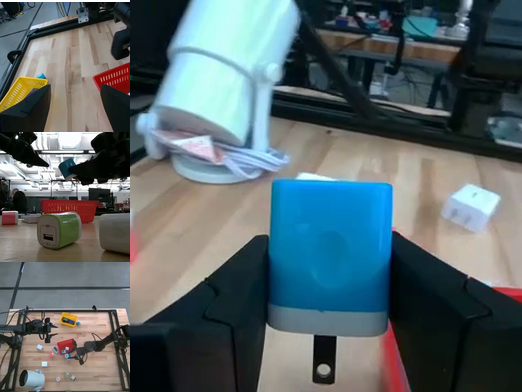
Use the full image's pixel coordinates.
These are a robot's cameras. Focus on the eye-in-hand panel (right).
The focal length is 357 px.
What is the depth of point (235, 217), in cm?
31.6
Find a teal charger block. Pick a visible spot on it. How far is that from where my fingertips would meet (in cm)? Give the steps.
Where the fingertips would meet: pixel (332, 253), depth ~ 10.9 cm
Teal charger block: pixel (331, 253), depth ~ 8.9 cm
Ahead = object depth - fingertip depth = 8.9 - 10.9 = -2.0 cm
Right of the fingertips ~ -0.2 cm
Down from the fingertips ~ -0.3 cm
Distance = sqrt(ahead**2 + right**2 + down**2) = sqrt((-2.0)**2 + (-0.2)**2 + (-0.3)**2) = 2.0 cm
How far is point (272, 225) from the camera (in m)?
0.091
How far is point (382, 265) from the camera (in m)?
0.088
